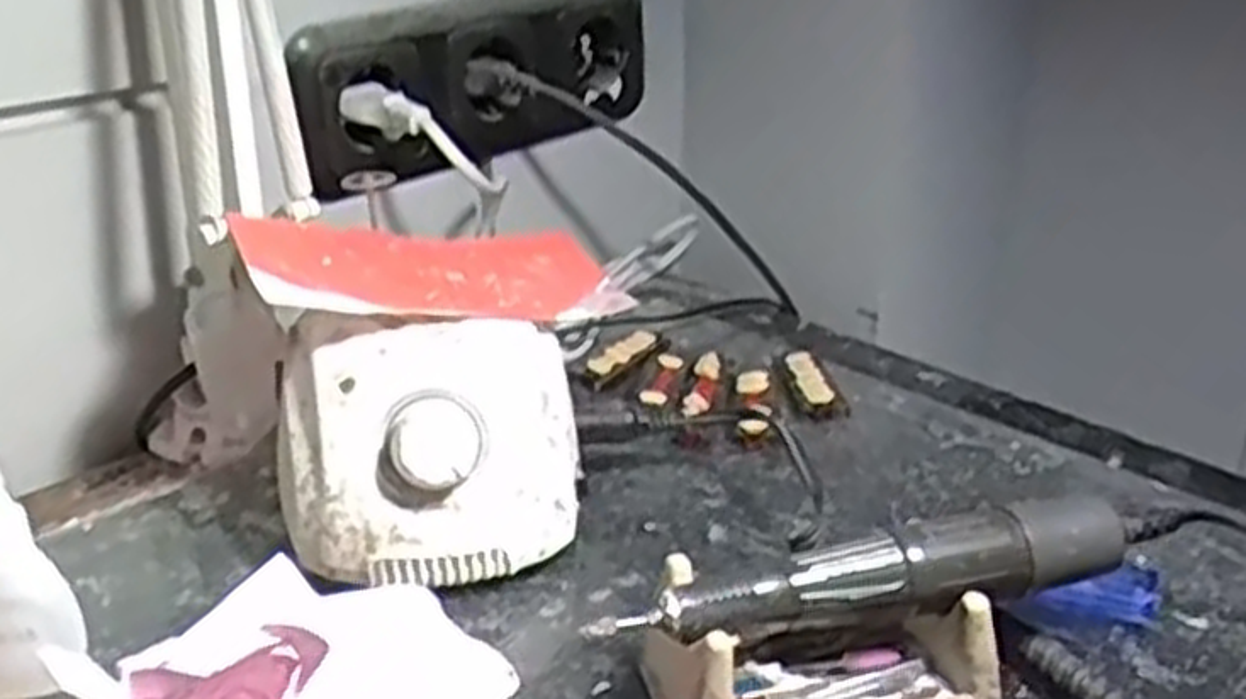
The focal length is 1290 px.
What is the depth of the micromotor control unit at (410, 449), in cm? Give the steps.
Edges: (276, 449), (579, 449)
True size ≈ 11.1 cm
Size in pixels = 579 - 276 = 303 px
Distance = focal length · true size / size in pixels = 1290 · 11.1 / 303 = 47.3 cm
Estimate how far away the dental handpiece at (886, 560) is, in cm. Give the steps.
Edges: (588, 633), (1122, 520)
True size ≈ 16.5 cm
Size in pixels = √((1122 - 588)² + (633 - 520)²) = 546 px
Distance = focal length · true size / size in pixels = 1290 · 16.5 / 546 = 39.0 cm
